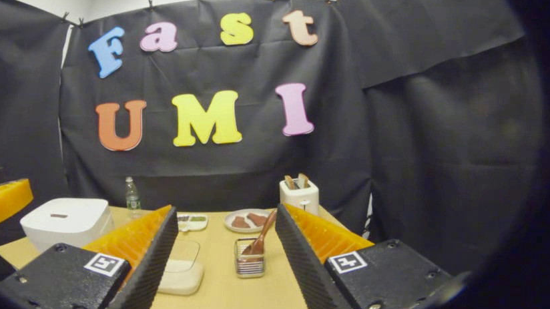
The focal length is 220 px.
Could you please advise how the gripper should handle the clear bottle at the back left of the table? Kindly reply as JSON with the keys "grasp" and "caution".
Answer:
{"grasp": "Close the fingers gently around the middle of the body, keeping it upright", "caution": "Avoid squeezing hard, as it may deform or tip over"}
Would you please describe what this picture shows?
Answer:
A robot gripper with orange and black fingers faces a wooden table holding a bottle, a plate of food and several other items, with colourful letters on a black curtain behind.
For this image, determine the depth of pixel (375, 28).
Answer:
36.6 inches
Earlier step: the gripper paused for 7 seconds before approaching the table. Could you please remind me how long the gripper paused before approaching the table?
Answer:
The gripper paused for 7 seconds.
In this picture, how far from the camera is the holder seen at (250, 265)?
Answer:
18.3 inches
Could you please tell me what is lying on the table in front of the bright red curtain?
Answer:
The curtain is black, not red.
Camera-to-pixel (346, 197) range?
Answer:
46.4 inches
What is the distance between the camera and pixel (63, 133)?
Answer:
28.0 inches
